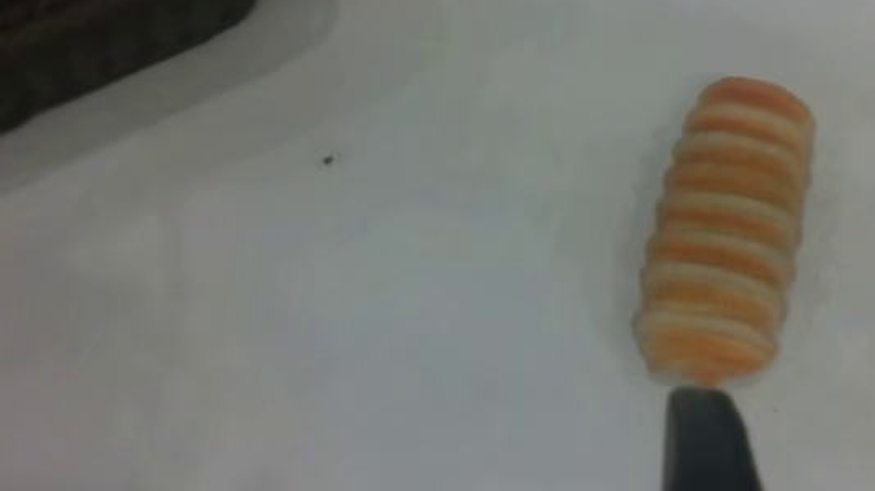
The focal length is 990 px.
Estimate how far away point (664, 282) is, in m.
0.425
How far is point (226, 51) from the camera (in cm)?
53.1
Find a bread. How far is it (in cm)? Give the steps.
Location: (718, 269)
Opposite edges: (658, 216), (797, 246)
Span in pixels = sqrt((797 - 658)^2 + (246 - 216)^2) = 142 px
Real span ≈ 6.1 cm
Depth = focal length * real span / span in pixels = 990 * 6.1 / 142 = 42.5 cm
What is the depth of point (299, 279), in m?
0.471
